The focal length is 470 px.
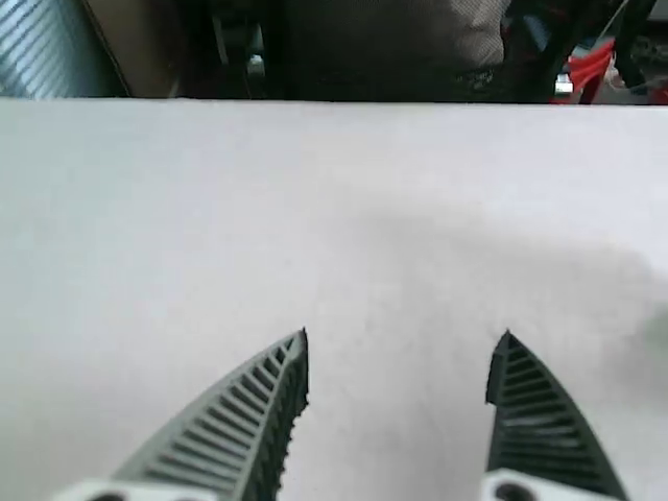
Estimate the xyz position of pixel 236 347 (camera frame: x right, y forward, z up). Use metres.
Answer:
(-0.051, 0.274, -0.058)

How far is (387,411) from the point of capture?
0.259 meters

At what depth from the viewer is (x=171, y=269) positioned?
0.987 ft

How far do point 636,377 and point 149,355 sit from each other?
283 mm

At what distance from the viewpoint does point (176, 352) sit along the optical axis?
0.886 feet

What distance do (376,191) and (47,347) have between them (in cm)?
23.1

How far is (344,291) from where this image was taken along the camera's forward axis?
11.78 inches

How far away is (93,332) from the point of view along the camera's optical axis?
0.273 metres

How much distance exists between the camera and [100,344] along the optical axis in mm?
269

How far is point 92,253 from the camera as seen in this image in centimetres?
30.2

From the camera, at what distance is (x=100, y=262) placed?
299 millimetres

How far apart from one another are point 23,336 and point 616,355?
1.140ft

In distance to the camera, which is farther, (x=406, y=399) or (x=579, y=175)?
(x=579, y=175)

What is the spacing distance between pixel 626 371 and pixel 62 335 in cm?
32.9

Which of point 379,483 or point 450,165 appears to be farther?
point 450,165

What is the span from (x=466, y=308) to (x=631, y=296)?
0.375 ft

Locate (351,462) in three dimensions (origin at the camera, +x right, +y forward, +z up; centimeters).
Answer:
(1.4, 24.3, -11.1)

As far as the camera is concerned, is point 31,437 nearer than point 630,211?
Yes

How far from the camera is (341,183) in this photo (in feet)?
1.153

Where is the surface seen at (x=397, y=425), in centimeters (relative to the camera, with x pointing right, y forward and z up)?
(3.9, 25.5, -9.6)

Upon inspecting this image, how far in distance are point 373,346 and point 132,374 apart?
0.445 feet
